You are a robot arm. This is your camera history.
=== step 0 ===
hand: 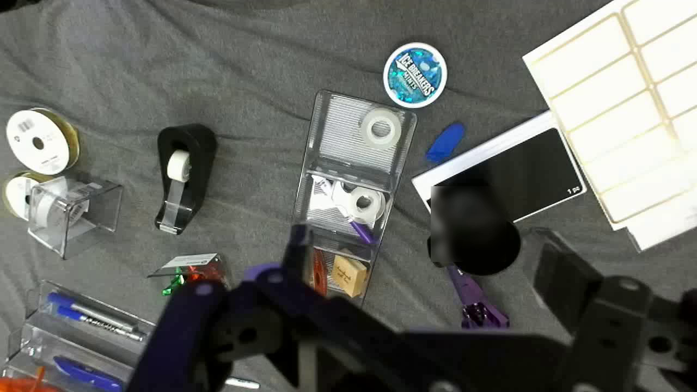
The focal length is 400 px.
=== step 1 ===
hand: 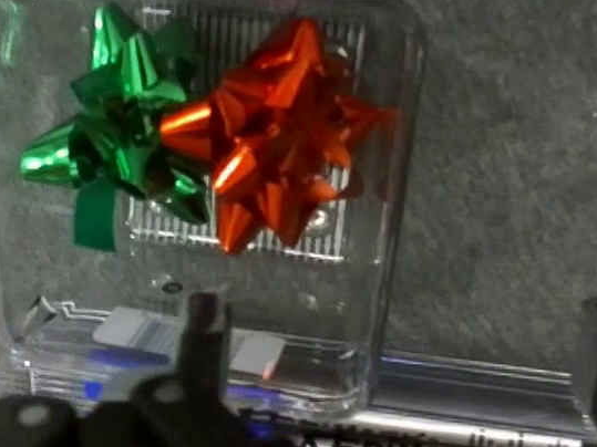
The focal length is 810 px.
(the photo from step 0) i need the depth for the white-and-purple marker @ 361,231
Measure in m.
0.60
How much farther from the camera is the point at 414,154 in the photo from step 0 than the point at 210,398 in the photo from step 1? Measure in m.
0.44
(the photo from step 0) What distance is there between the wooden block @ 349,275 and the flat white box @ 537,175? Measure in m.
0.30
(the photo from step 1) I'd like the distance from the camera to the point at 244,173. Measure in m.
0.22
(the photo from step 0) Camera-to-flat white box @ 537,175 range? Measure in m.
0.55
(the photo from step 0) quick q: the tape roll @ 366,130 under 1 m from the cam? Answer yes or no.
yes
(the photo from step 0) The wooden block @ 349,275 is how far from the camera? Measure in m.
0.59
